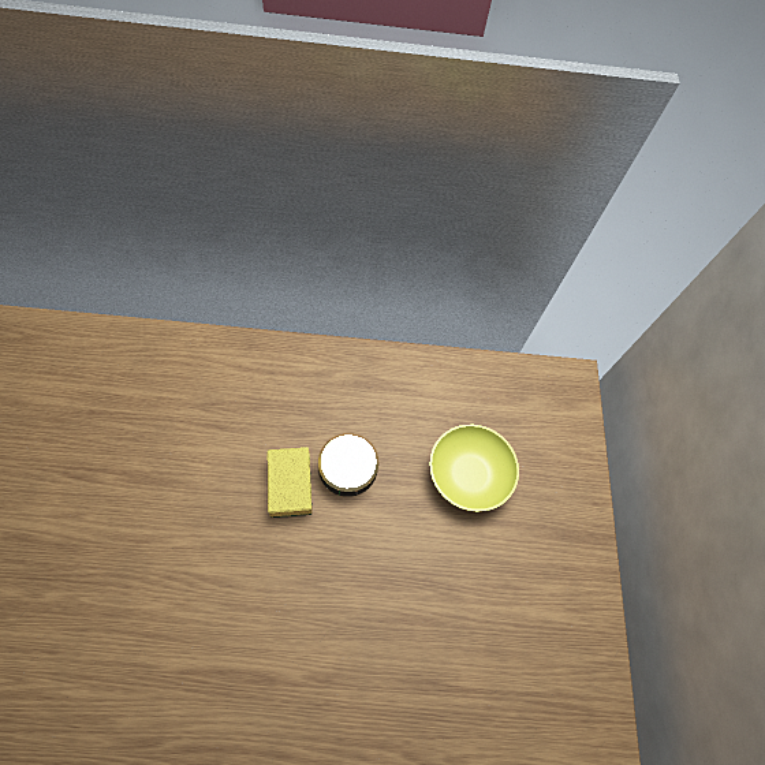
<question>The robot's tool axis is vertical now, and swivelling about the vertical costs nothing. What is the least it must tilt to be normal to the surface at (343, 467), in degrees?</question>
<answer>0</answer>
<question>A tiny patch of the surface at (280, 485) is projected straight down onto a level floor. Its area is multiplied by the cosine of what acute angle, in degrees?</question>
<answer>0</answer>
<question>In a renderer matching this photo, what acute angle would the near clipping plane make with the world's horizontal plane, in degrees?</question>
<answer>26</answer>
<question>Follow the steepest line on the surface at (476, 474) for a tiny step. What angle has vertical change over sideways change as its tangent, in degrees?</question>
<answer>0</answer>
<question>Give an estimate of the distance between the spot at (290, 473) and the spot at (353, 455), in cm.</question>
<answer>9.0</answer>
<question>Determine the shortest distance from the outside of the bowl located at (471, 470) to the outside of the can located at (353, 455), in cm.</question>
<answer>7.2</answer>
